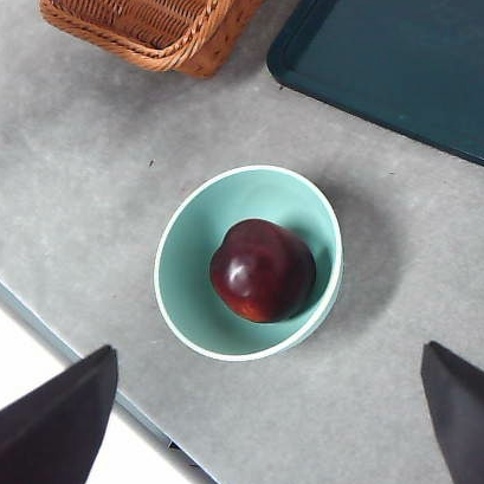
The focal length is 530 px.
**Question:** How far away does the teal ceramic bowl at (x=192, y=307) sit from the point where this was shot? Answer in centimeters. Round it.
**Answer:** Somewhere near 33cm.

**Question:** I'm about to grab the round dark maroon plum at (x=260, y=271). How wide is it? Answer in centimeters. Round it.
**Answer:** I'd estimate 6cm.

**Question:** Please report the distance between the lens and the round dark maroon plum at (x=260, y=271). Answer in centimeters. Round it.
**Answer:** It's about 30cm away.

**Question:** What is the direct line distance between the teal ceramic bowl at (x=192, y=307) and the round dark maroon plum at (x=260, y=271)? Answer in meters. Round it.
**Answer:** Roughly 0.06m in a straight line.

